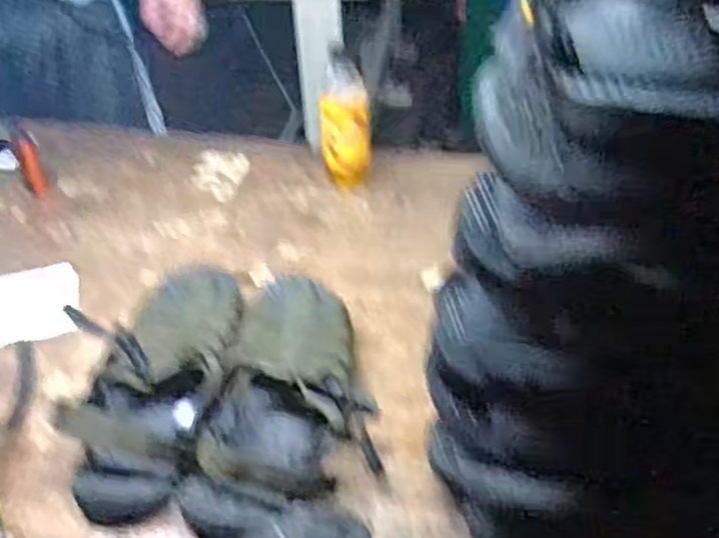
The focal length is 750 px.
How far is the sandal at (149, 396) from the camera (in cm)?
70.4
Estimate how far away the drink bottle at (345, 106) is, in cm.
95.3
